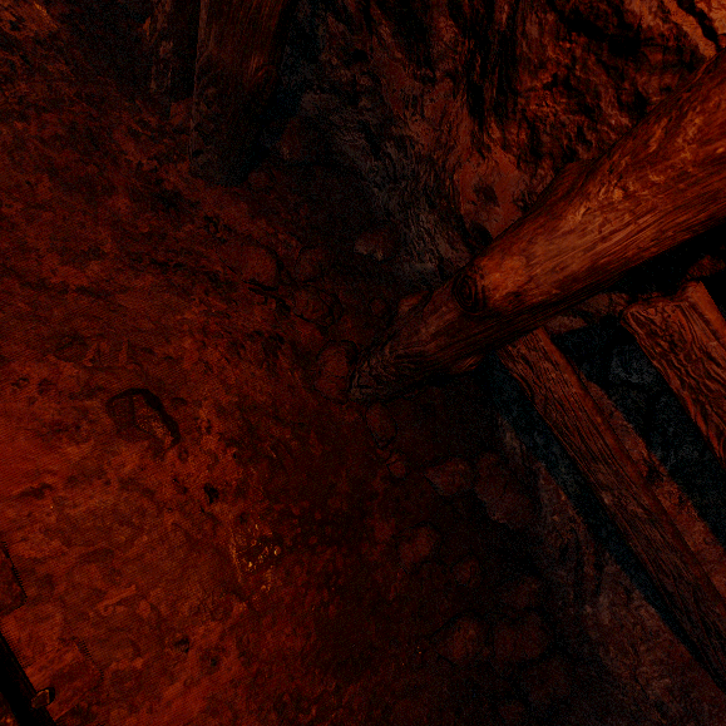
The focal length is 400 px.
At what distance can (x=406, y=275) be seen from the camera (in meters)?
2.72

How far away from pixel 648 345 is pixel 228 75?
2090 millimetres

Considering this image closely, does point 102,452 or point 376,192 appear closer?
point 102,452

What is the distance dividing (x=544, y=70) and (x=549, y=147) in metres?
0.28

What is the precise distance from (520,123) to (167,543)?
2.28 metres

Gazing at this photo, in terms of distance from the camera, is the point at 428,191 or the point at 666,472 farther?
the point at 428,191

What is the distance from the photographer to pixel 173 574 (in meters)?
1.58

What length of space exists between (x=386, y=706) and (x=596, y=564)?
1.41 meters

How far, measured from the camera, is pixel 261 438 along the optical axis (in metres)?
1.98

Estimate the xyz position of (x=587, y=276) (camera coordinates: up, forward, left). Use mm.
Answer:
(243, 1126, -633)

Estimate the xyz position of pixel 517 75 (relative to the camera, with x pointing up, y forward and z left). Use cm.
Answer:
(115, 164, -62)

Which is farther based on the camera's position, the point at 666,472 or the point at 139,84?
the point at 139,84

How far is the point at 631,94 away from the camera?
139 cm

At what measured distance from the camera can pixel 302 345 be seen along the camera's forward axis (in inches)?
91.8

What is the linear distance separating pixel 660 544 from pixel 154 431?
2.24m

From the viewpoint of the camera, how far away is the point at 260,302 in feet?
7.47

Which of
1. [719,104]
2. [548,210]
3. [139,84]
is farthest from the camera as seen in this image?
[139,84]

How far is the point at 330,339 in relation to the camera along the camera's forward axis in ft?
7.73

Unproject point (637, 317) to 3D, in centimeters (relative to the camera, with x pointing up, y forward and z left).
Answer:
(16, 138, -95)

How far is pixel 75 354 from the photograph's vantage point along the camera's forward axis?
1789mm

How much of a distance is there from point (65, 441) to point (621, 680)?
298 cm

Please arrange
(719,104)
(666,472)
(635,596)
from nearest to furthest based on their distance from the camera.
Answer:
(719,104) → (666,472) → (635,596)

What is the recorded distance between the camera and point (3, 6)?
83.0 inches
